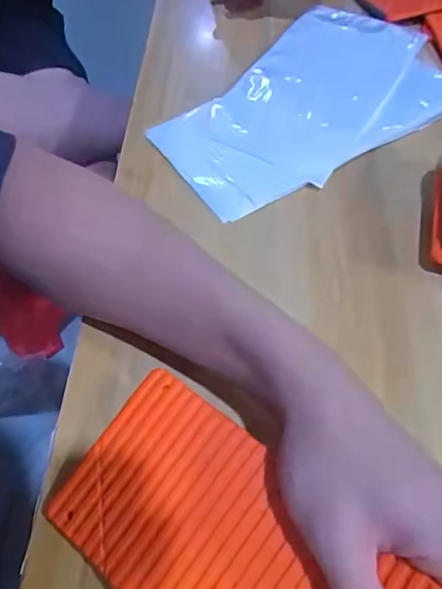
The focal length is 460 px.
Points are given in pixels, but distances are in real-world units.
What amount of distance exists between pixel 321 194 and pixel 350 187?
0.03 meters

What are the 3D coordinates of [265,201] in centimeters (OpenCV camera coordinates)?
(3.6, -7.5, 37.6)

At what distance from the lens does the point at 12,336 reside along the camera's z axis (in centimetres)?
101.7

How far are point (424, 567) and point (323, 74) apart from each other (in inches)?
16.97

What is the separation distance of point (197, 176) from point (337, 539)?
0.28 metres

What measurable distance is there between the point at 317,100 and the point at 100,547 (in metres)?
0.41

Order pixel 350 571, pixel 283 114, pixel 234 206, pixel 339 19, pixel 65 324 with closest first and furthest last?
1. pixel 350 571
2. pixel 234 206
3. pixel 283 114
4. pixel 339 19
5. pixel 65 324

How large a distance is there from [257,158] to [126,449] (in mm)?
264

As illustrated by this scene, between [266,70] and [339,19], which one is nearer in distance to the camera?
[266,70]

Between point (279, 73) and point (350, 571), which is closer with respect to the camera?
point (350, 571)

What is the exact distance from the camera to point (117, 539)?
0.744ft

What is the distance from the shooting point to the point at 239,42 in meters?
0.59

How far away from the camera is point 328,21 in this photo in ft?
1.70

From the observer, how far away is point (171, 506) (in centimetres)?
22.8

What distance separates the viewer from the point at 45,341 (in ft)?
3.33

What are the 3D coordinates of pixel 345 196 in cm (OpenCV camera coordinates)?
(10.5, -8.4, 40.0)

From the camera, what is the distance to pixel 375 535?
0.19 meters

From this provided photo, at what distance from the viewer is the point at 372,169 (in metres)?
0.42

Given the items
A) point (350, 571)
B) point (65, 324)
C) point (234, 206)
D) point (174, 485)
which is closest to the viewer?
point (350, 571)

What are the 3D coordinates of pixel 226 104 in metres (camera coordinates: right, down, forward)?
(0.004, -0.180, 0.442)

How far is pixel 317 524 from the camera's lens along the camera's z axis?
0.19m

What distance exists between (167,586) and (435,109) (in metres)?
0.46

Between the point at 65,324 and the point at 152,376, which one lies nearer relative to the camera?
the point at 152,376
